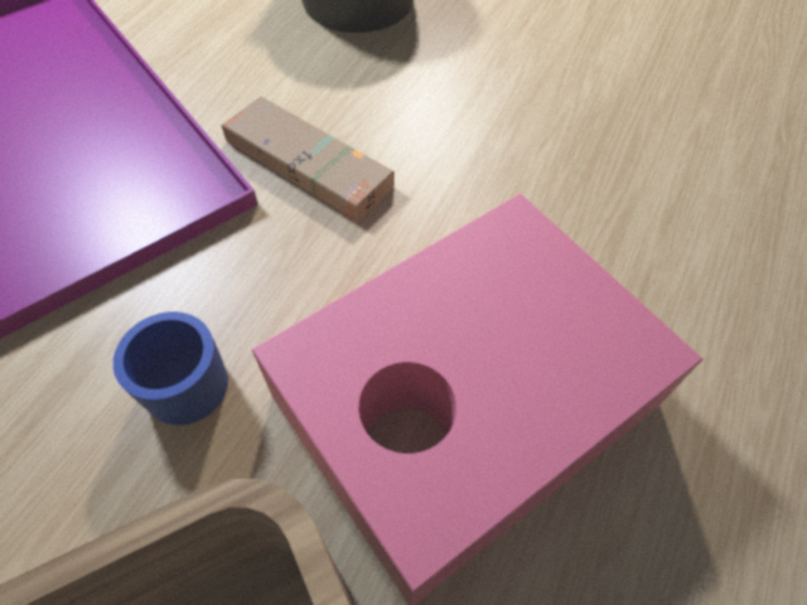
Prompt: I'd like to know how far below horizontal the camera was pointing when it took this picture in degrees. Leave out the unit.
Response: 58

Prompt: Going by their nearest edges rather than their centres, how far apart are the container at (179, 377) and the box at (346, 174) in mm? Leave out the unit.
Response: 102

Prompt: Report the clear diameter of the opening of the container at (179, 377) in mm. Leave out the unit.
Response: 32

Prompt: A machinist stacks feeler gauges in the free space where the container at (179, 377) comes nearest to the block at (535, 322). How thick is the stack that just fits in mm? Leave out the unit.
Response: 19

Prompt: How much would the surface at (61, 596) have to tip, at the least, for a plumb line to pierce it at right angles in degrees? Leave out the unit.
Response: 90

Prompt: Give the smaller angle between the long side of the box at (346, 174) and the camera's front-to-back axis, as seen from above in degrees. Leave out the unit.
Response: 53

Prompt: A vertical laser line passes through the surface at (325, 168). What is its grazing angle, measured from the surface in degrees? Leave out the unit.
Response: 90

